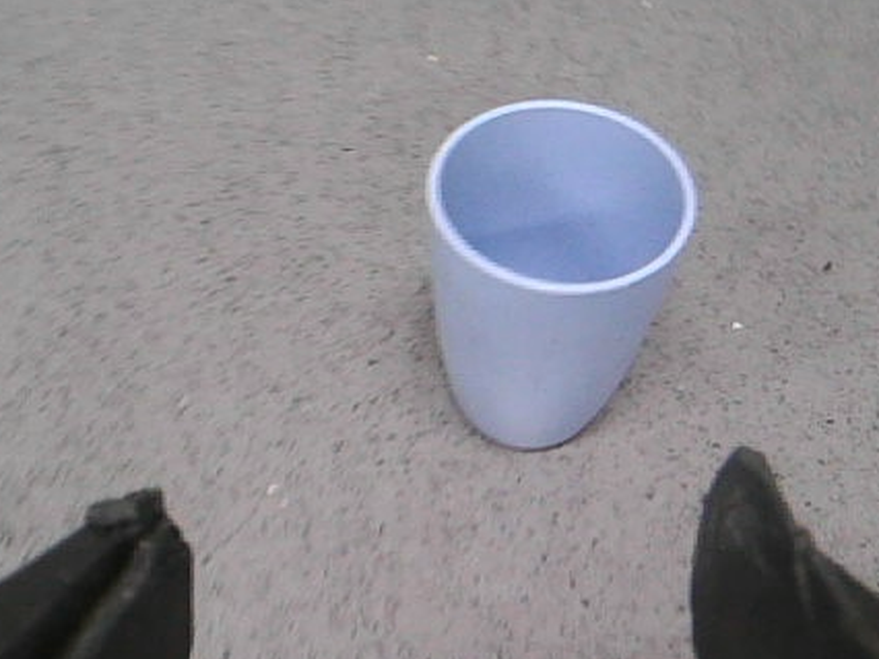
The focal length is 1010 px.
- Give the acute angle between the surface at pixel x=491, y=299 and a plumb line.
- 5 degrees
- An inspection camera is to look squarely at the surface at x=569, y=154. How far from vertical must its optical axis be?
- 86 degrees
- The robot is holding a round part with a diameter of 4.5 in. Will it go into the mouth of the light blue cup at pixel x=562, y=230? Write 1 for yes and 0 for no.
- 0
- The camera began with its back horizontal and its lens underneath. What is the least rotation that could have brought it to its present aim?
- 38 degrees
